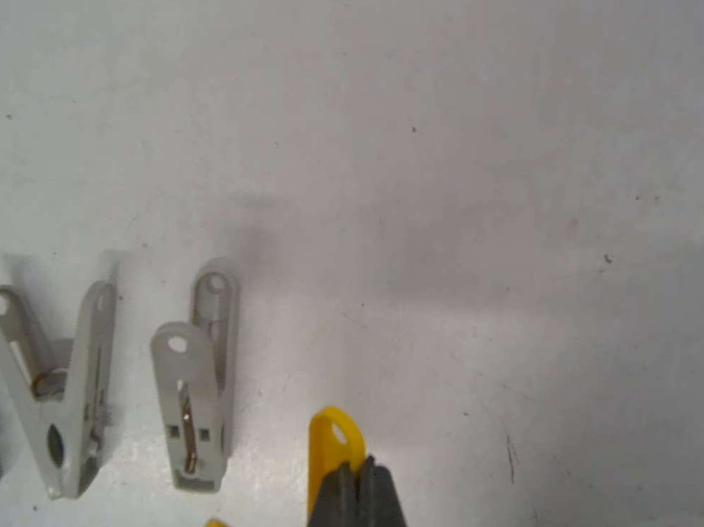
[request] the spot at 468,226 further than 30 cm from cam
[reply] no
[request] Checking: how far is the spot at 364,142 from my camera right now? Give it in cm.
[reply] 12.3 cm
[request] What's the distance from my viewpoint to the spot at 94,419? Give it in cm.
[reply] 13.7 cm
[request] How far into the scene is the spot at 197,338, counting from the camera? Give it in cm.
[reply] 12.6 cm
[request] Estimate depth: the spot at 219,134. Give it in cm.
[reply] 12.3 cm
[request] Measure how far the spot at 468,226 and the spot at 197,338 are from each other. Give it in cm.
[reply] 7.6 cm
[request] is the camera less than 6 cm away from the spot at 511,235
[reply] no
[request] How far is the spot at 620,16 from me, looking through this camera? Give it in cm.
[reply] 11.6 cm
